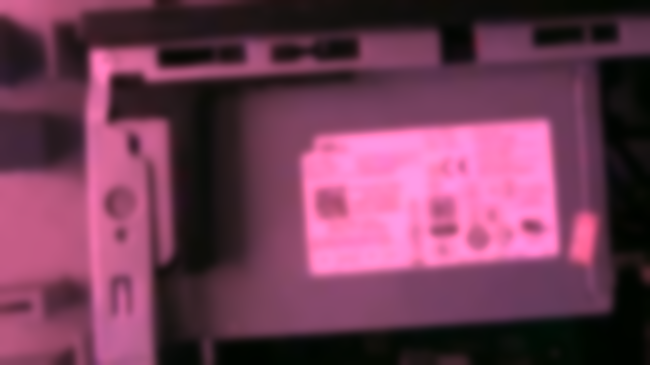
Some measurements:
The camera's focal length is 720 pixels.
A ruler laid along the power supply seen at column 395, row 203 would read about 12.1cm.
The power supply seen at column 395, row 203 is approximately 7.6cm in width.
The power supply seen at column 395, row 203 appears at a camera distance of 22.2cm.
